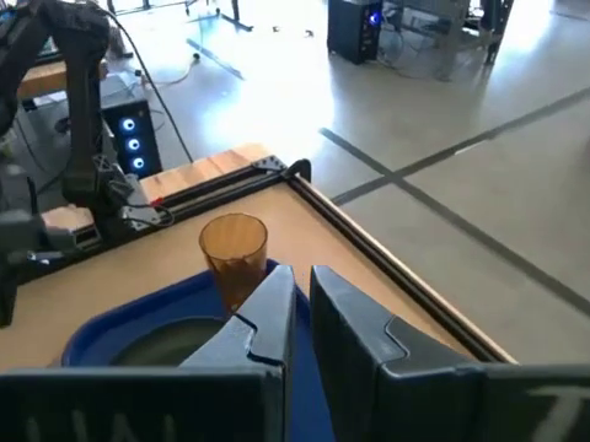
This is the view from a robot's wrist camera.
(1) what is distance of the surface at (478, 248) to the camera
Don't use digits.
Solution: two hundred eight centimetres
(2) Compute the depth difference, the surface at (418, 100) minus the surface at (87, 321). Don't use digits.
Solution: two hundred eighty-two centimetres
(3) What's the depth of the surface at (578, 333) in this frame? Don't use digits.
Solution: one hundred sixty-nine centimetres
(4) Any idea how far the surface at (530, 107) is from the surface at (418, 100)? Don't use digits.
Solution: eighty-three centimetres
